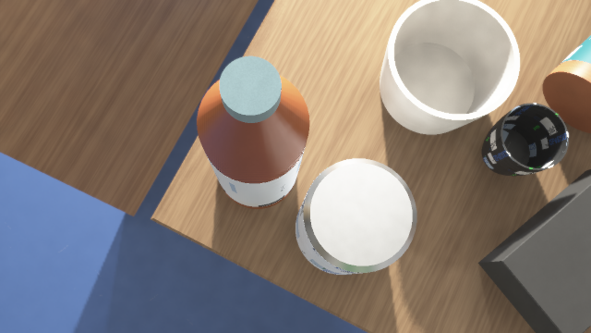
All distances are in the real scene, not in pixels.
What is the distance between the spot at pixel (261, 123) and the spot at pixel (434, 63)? 10 inches
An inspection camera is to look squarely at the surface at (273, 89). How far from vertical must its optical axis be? 0°
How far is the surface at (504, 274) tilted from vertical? 0°
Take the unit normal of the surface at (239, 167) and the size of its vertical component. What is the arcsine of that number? 26°
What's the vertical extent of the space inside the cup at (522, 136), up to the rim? 2 inches
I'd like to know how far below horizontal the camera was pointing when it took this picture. 78°
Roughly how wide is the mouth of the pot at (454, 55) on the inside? 4 inches
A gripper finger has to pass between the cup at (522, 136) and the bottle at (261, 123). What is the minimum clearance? 6 inches
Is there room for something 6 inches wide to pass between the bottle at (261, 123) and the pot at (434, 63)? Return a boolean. false
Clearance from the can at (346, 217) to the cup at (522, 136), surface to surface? 4 inches
